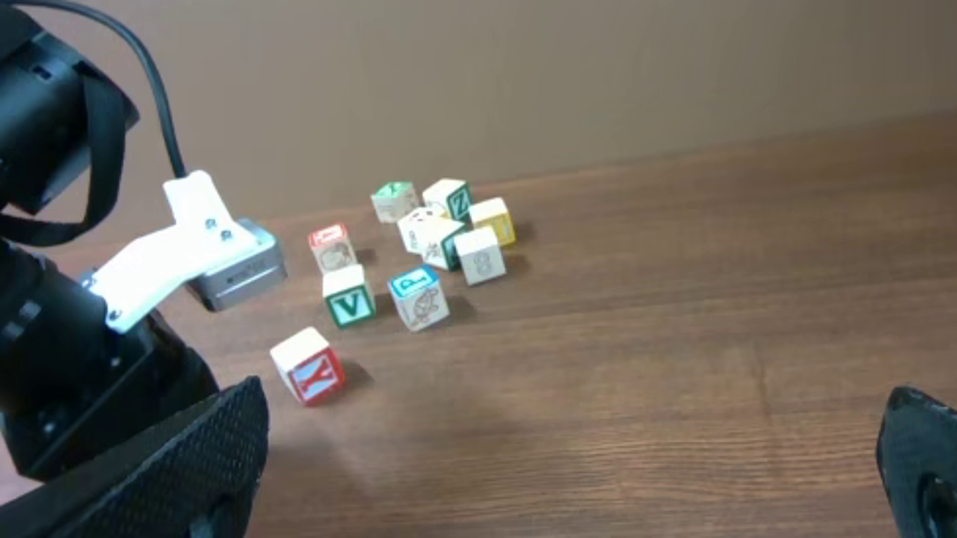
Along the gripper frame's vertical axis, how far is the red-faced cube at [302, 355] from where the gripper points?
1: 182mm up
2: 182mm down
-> 2
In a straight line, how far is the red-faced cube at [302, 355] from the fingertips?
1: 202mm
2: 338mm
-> 2
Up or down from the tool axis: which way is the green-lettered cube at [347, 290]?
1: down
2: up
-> 1
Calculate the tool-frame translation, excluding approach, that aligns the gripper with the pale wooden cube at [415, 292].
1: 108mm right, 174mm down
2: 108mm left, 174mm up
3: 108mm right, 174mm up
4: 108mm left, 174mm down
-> 4
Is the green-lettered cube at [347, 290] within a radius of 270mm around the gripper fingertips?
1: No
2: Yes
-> 1
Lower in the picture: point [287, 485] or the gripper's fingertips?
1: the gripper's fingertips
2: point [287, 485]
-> 2
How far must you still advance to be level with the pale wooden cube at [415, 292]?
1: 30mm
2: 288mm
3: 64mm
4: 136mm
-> 2
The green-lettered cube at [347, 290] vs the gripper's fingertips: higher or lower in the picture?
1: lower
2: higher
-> 2
